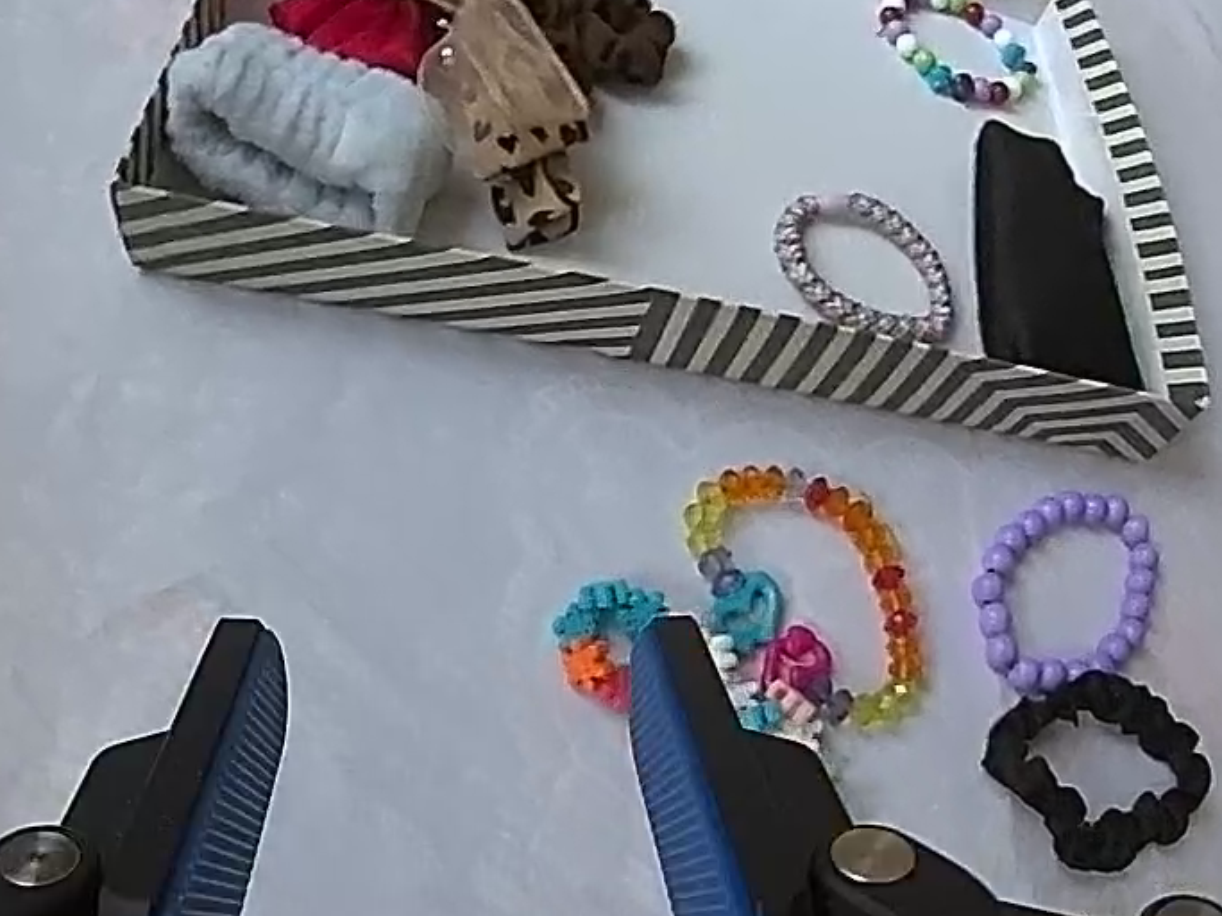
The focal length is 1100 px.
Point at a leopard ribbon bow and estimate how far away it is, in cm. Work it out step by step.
Position in the image: (514, 104)
Endpoints: (423, 85), (534, 23)
Size in the image = sqrt((534 - 423)**2 + (85 - 23)**2) = 127 px
Actual size ~ 3.8 cm
Distance from the camera = focal length * actual size / size in the image = 1100 * 3.8 / 127 = 32.9 cm
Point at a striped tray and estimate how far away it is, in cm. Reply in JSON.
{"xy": [186, 235], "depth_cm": 29.1}
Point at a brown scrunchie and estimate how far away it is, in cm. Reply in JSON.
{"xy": [603, 33], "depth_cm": 35.6}
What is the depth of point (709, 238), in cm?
33.7
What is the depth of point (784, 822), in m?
0.08
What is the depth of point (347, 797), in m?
0.24
